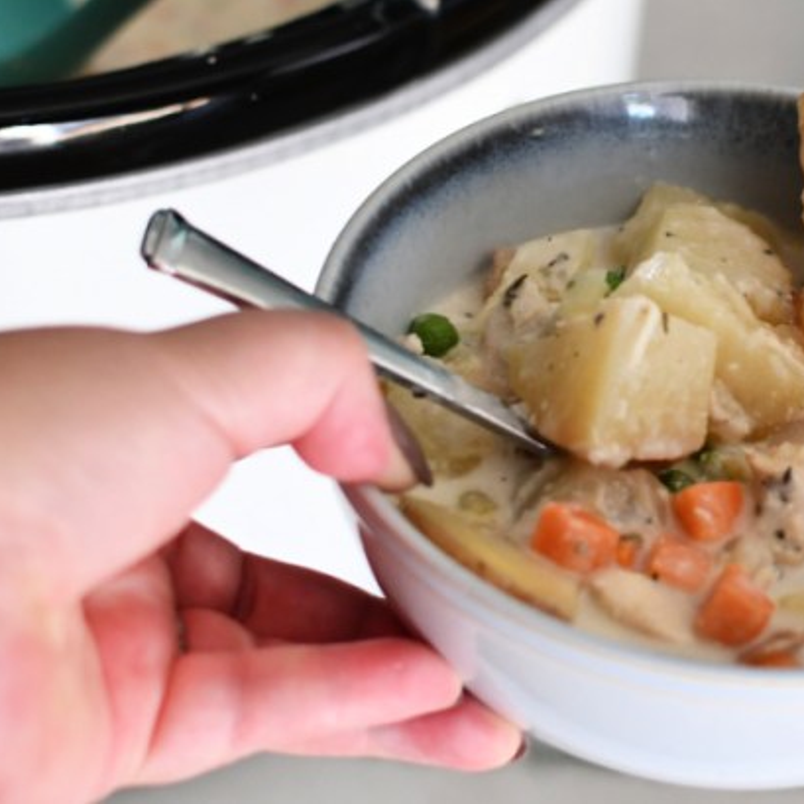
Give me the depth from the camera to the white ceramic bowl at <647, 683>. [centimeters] 47.5 cm
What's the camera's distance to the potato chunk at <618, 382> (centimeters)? 51.1 cm
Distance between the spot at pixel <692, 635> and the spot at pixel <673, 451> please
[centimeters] 3.6 cm
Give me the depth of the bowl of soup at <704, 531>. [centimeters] 51.5 cm
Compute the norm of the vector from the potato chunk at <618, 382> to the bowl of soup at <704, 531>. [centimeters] 3.0 cm
